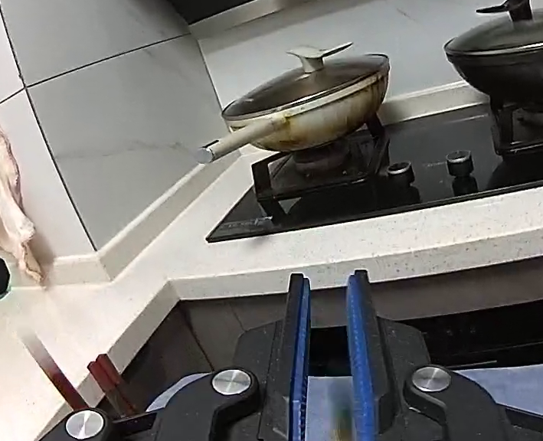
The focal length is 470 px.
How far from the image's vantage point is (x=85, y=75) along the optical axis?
2.643 ft

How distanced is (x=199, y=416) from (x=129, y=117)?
909 millimetres

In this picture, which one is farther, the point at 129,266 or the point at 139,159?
the point at 139,159

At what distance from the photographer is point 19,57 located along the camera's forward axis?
0.669 meters

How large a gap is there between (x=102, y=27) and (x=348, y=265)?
2.192ft

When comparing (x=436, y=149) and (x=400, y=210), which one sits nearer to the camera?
(x=400, y=210)

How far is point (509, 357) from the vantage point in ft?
1.994

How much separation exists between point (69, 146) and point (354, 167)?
50.8 centimetres

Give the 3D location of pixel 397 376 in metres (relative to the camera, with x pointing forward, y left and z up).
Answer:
(0.083, -0.023, -0.030)

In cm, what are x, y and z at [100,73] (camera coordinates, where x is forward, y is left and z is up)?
(84.2, 33.5, 27.2)

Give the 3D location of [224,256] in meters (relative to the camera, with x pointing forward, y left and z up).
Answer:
(0.743, 0.075, -0.056)

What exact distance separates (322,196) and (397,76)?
42.7 centimetres

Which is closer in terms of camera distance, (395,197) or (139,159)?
(395,197)

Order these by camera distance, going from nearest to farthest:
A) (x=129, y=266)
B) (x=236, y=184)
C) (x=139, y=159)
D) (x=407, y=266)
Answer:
(x=407, y=266)
(x=129, y=266)
(x=139, y=159)
(x=236, y=184)

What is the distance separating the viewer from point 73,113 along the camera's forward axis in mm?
773

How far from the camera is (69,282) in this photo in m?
0.846

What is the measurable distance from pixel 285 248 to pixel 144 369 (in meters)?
0.278

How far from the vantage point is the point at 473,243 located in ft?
1.742

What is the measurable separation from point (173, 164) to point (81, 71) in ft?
0.992

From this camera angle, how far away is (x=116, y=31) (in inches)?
34.97

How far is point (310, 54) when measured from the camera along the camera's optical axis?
78.1cm

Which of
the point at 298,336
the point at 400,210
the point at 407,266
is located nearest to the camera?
the point at 298,336

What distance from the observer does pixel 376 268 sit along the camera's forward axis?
1.944ft
